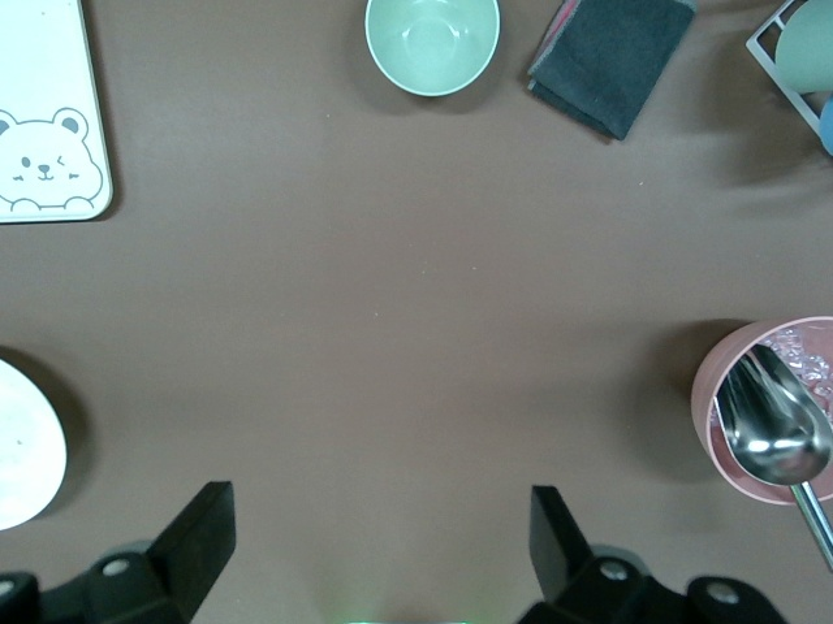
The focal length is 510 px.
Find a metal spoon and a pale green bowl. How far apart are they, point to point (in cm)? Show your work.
Metal spoon: pixel (778, 432), depth: about 50.7 cm
Pale green bowl: pixel (432, 46), depth: about 48.9 cm
Gap across the image: about 52.0 cm
Depth gap = 50.7 - 48.9 = 1.8 cm
Total distance = sqrt(gap across the image^2 + depth gap^2) = sqrt(52.0^2 + 1.8^2) = 52.0 cm
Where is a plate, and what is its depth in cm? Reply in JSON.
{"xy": [33, 445], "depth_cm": 57.9}
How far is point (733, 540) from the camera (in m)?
0.618
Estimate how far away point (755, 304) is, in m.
0.555
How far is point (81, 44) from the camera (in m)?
0.494
